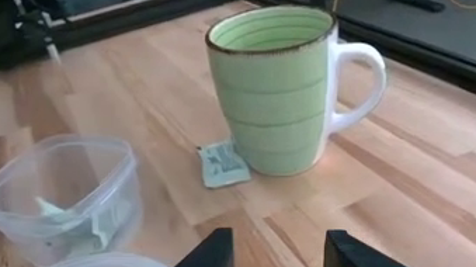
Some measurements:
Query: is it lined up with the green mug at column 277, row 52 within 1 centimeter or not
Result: No
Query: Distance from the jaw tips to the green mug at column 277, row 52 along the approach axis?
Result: 18.0 centimeters
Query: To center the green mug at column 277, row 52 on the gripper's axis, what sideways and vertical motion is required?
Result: 1.0 centimeters right; 2.6 centimeters up
